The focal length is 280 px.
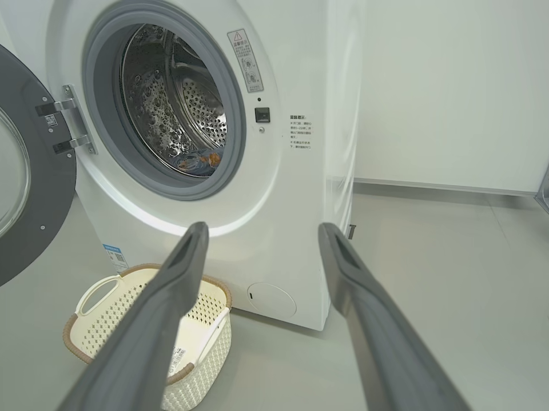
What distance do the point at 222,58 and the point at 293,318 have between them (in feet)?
1.66

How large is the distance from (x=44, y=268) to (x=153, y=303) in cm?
109.3

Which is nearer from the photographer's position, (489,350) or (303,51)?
(303,51)

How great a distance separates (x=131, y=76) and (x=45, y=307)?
0.66 meters

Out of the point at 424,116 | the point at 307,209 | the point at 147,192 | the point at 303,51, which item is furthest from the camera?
the point at 424,116

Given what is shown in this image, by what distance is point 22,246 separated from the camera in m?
0.47

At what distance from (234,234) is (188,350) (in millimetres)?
289

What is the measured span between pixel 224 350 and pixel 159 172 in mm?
385

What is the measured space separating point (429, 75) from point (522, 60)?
0.22 meters

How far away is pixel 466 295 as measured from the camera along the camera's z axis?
2.284 ft

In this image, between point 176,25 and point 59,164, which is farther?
point 59,164

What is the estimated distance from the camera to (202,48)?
398 millimetres

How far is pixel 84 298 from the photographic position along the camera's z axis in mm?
520

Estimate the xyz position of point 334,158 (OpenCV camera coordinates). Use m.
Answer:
(0.094, -0.074, 0.469)

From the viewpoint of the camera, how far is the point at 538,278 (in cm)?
73.2

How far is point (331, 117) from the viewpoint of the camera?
1.335 ft

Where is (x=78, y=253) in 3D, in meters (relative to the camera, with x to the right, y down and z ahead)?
(-0.692, 0.166, 0.931)

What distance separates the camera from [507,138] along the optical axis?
894mm

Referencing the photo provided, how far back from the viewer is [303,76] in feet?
1.21

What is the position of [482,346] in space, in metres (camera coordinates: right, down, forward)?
(0.424, 0.287, 0.575)

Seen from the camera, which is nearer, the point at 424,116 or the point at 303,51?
the point at 303,51

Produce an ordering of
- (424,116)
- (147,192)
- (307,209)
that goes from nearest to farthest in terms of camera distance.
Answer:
1. (307,209)
2. (147,192)
3. (424,116)

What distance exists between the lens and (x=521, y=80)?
0.82 metres
